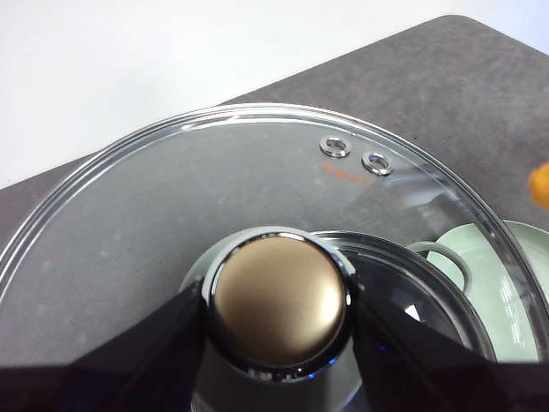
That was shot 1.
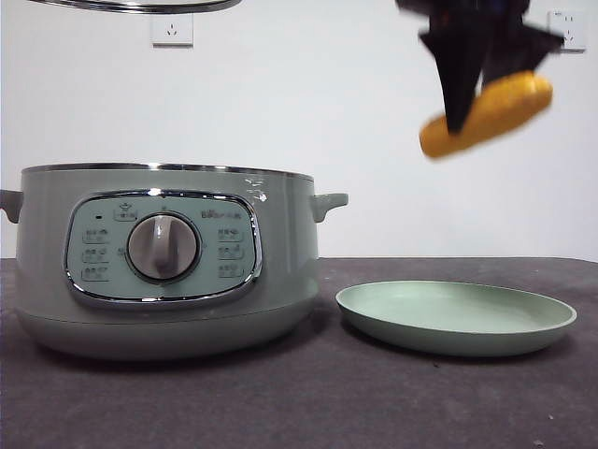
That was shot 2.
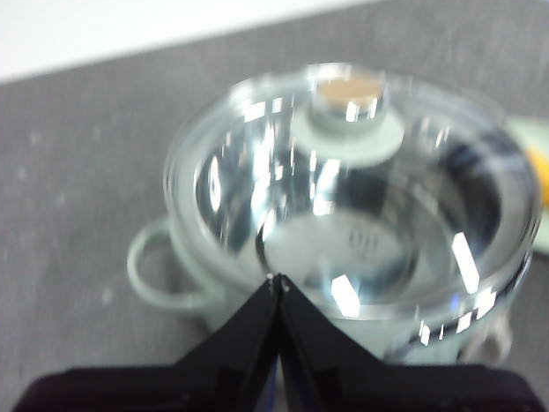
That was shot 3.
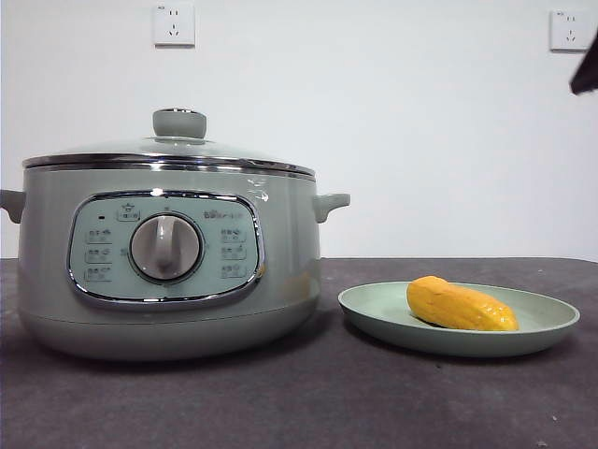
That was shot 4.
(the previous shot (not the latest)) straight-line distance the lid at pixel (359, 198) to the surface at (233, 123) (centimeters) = 14.8
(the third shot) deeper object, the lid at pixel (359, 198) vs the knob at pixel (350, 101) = lid
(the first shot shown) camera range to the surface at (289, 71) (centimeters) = 80.5
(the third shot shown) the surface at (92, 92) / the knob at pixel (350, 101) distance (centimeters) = 50.9
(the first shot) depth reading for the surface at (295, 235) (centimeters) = 11.9
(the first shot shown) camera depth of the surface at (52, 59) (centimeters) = 57.8
